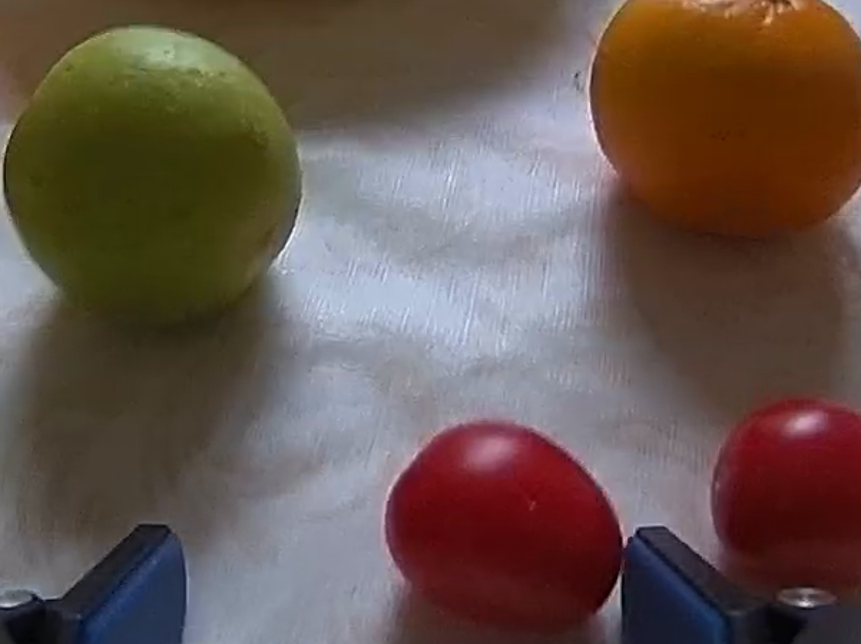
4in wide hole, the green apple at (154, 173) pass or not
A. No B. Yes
B. Yes

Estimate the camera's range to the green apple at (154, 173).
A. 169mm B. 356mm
A. 169mm

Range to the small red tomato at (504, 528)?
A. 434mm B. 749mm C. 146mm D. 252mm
C. 146mm

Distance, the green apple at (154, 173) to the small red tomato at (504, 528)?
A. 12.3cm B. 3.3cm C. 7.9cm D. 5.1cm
C. 7.9cm

